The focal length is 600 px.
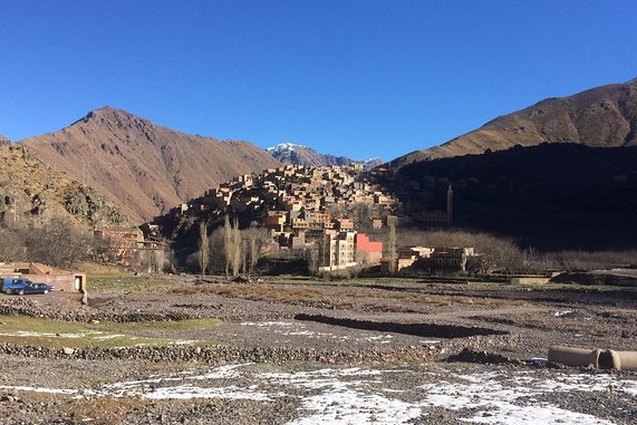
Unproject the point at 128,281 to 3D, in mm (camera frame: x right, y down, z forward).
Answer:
(-21276, 7769, 67659)

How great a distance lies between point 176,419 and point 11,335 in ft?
51.0

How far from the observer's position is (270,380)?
50.1 feet

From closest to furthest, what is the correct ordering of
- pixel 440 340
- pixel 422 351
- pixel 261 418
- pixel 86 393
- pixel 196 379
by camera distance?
pixel 261 418 → pixel 86 393 → pixel 196 379 → pixel 422 351 → pixel 440 340

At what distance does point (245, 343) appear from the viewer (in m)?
23.2

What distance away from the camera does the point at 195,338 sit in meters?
24.4

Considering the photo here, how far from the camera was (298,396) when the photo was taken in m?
13.2

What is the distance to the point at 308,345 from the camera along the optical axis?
75.9ft

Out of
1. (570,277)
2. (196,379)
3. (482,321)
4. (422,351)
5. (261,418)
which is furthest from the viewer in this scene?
(570,277)

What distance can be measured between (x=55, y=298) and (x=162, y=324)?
45.2 feet

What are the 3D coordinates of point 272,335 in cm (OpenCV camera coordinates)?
(-201, 540, 2658)

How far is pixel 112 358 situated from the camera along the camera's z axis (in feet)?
62.3

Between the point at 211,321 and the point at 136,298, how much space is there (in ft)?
56.8

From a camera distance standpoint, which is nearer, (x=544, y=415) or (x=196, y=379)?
(x=544, y=415)

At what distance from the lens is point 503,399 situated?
1273 cm

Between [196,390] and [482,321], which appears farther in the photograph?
[482,321]

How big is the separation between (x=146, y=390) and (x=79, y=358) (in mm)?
6600

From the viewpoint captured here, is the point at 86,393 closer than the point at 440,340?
Yes

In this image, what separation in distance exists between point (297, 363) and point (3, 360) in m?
8.55

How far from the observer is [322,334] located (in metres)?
27.8

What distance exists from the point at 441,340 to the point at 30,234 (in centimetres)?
6574

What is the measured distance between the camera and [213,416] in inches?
423

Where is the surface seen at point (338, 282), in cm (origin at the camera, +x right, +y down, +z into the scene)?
(261, 916, 7858)
